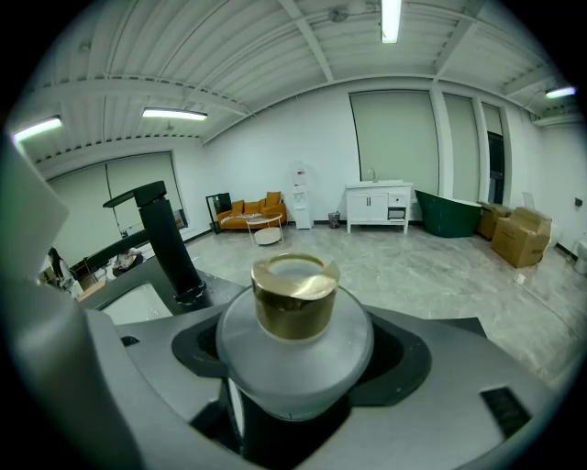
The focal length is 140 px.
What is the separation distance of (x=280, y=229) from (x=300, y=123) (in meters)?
2.178

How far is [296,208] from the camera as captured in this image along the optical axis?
2701 mm

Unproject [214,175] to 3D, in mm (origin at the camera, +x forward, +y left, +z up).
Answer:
(3698, 2518, 1865)

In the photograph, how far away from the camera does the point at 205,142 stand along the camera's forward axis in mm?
3249

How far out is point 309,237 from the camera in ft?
7.813

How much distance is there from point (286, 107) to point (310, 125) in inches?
27.61

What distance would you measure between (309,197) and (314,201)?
0.125 metres

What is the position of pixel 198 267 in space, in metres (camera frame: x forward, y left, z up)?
(1.913, 1.552, -0.496)

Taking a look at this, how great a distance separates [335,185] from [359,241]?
4.114 feet

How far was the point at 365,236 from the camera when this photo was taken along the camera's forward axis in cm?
206.9

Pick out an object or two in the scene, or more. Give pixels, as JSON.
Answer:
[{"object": "bottle", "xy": [295, 342]}, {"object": "short gold cap", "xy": [295, 294]}]

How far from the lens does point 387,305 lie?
88.5 cm

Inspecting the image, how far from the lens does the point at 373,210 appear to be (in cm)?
198.2

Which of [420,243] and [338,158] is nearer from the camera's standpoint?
[420,243]

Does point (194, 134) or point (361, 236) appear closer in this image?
point (361, 236)

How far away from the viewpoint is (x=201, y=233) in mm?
3750

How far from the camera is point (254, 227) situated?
2.935 meters

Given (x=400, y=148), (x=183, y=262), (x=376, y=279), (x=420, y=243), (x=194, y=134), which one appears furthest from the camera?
(x=194, y=134)
